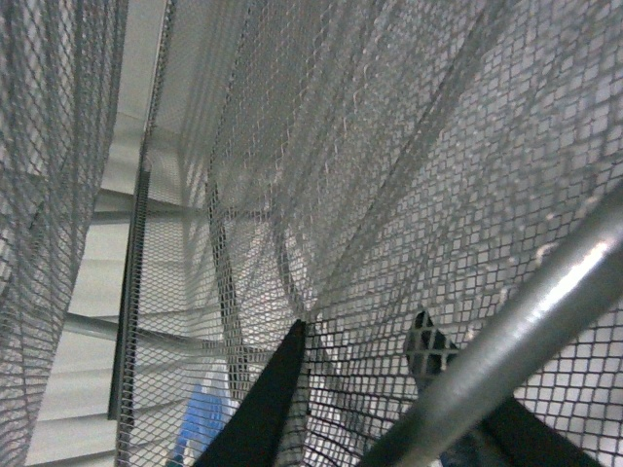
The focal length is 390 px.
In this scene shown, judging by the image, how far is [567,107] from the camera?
0.10 meters

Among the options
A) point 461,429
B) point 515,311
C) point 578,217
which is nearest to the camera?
point 515,311

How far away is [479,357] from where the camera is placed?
6.0 cm

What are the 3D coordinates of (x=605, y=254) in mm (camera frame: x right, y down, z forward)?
(52, 3, 68)

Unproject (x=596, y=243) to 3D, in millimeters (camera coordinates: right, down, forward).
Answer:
(50, 1, 68)

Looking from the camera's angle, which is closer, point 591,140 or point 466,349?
point 466,349

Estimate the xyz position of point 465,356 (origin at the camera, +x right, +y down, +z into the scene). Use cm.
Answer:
(2.5, 1.9, 6.3)

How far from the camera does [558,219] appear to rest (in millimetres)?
99

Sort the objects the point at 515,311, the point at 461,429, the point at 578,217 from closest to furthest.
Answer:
the point at 515,311
the point at 461,429
the point at 578,217

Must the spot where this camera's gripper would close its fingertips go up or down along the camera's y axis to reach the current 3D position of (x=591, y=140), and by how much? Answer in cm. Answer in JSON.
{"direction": "up", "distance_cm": 4.7}

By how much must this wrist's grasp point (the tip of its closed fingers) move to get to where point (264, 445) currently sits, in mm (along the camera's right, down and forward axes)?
(-16, 12, -36)

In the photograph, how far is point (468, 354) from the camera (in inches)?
2.45

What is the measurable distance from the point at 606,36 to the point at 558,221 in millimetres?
48

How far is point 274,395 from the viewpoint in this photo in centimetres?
7.4

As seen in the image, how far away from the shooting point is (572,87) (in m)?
0.10

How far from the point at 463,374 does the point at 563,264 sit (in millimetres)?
23

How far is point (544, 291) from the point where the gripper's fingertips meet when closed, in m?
0.05

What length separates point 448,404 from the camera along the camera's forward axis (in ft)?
0.21

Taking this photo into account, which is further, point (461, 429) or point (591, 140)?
point (591, 140)

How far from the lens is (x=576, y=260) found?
0.231ft

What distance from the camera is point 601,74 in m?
0.10

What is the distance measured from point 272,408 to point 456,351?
4.3 centimetres

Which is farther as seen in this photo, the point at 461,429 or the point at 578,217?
the point at 578,217
